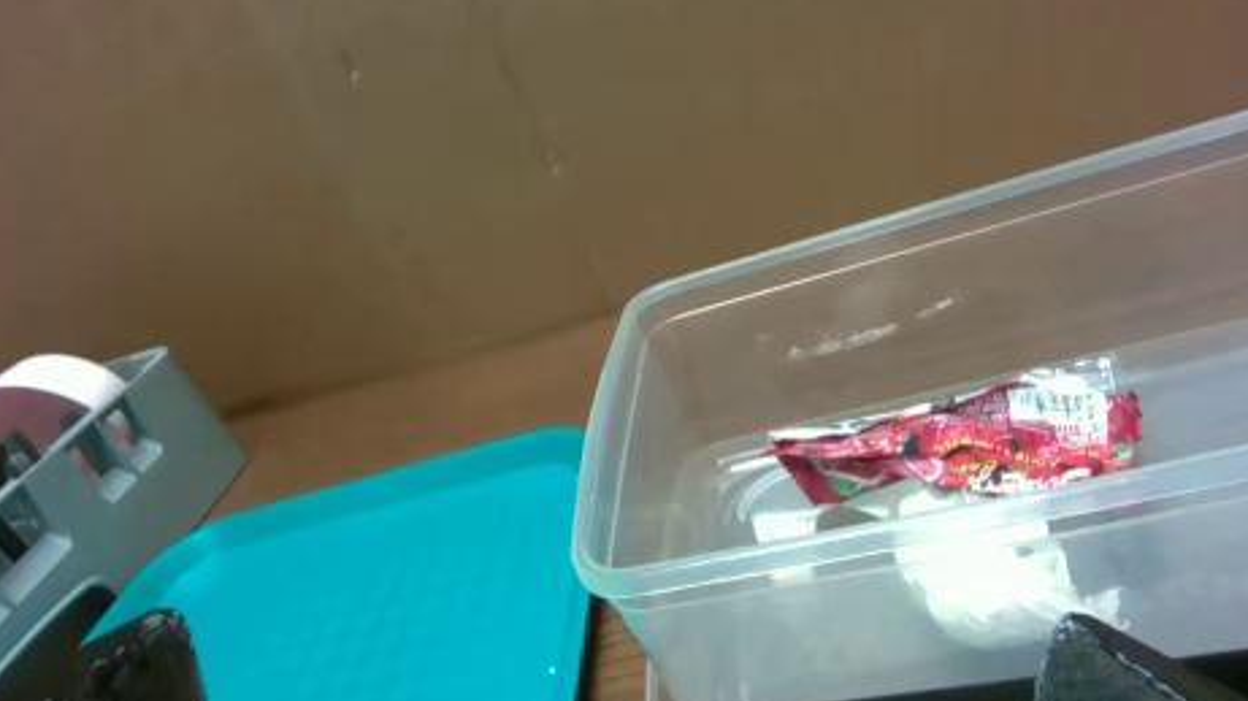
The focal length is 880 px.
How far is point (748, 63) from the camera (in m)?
0.552
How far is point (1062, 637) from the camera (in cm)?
9.1
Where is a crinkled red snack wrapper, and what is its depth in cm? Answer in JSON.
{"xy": [1040, 434], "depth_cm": 31.4}
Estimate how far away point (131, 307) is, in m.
0.718
